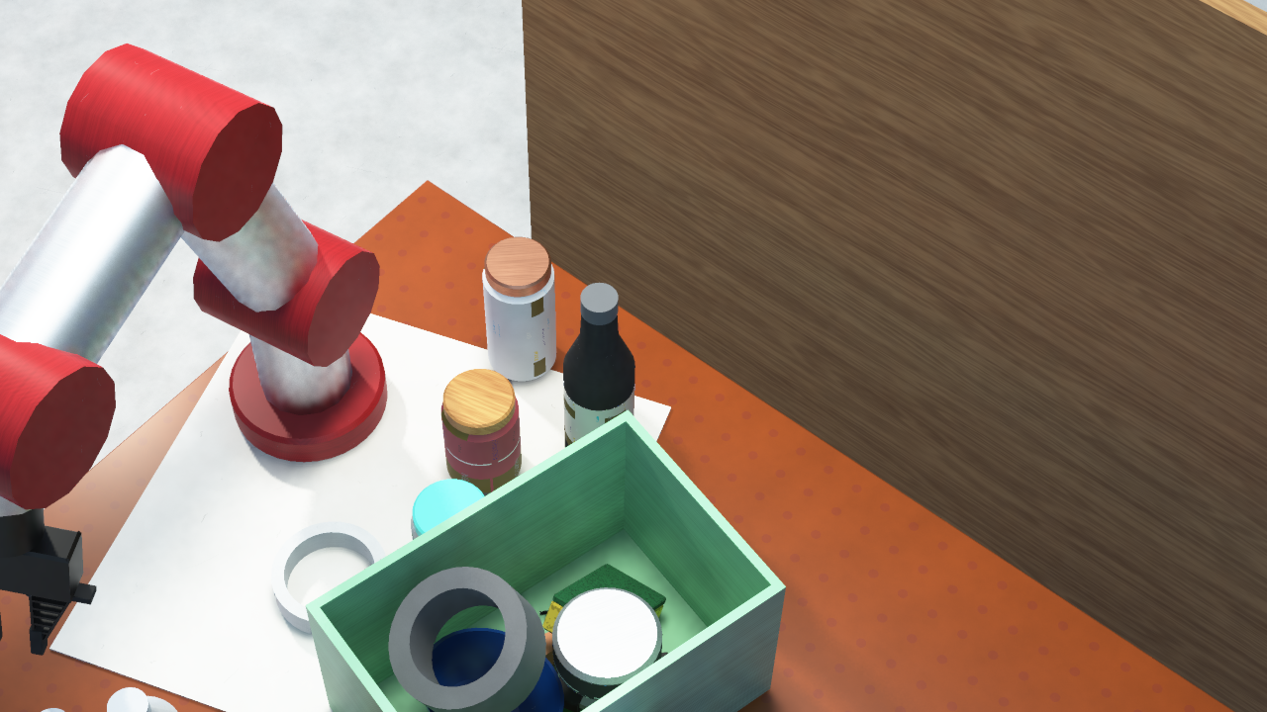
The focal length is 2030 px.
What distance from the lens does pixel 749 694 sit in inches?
64.84

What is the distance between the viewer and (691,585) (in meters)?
1.68

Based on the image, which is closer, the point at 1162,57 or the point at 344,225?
the point at 1162,57

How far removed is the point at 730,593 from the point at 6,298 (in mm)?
604

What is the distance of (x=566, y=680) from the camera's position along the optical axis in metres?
1.56

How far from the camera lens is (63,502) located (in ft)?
5.79

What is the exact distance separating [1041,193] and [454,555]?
0.56 meters

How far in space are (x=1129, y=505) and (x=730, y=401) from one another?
1.239ft

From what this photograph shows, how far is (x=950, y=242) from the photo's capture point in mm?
1775

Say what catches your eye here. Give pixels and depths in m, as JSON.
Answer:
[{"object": "can", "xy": [605, 640], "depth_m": 1.558}, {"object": "bottle", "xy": [597, 367], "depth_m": 1.654}]

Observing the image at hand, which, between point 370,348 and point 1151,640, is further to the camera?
point 1151,640

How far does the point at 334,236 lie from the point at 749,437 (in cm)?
41.6

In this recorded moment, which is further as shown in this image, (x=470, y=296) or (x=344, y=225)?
(x=344, y=225)

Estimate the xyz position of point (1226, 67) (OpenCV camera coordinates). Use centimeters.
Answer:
(42.0, -20.4, 143.8)

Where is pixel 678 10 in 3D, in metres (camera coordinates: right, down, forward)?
(0.040, -0.309, 1.816)

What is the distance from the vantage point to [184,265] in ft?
9.29

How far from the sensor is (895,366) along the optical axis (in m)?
1.96

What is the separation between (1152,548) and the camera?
1873 millimetres
